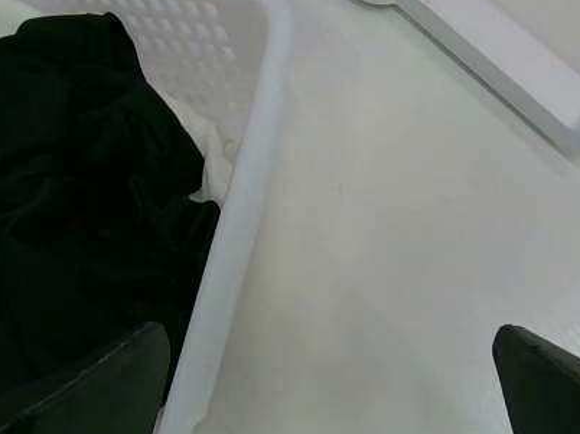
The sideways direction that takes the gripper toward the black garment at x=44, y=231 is left.
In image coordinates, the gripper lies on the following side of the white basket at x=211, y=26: right.
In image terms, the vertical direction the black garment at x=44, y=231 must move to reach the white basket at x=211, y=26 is up.
